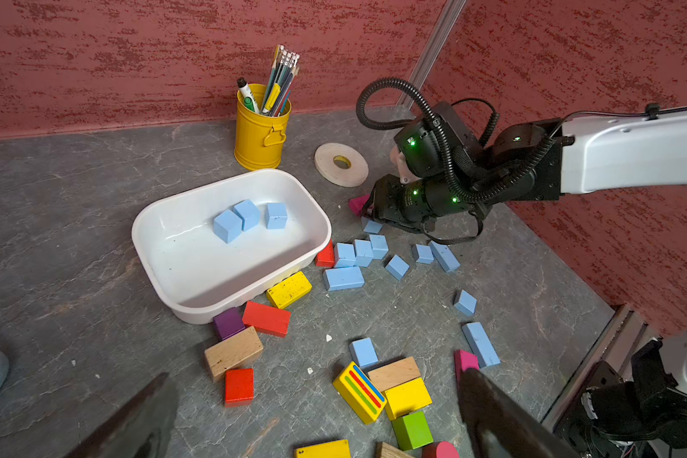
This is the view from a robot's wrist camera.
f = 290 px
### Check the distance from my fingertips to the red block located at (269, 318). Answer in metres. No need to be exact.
The fingertips are 0.29 metres from the red block located at (269, 318).

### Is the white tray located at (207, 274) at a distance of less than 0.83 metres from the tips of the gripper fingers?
Yep.

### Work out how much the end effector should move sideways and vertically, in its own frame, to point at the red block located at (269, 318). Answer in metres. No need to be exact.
Aligning the claw with the red block located at (269, 318) in the gripper's own frame takes 0.06 metres to the left and 0.19 metres down.

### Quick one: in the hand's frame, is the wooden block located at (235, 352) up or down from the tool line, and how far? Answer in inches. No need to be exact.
The gripper's vertical error to the wooden block located at (235, 352), expressed in its own frame, is 7 inches down.

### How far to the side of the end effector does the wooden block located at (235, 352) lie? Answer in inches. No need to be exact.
Looks like 4 inches to the left.

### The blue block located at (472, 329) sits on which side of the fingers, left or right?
Hmm, right.

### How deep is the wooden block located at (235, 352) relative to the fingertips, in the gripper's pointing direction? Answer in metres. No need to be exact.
That'd be 0.16 metres.

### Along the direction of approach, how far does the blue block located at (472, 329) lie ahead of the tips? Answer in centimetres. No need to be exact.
The blue block located at (472, 329): 27 centimetres.

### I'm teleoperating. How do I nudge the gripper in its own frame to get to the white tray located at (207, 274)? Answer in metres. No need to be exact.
Measured from the fingertips in the tool frame, the white tray located at (207, 274) lies 0.15 metres to the left, 0.15 metres down and 0.26 metres forward.

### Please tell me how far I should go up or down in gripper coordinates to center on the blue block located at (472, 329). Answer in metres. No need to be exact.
The up/down move of the end effector in its own frame that lines it up with the blue block located at (472, 329) is 0.26 metres down.

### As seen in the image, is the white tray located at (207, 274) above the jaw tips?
Yep.

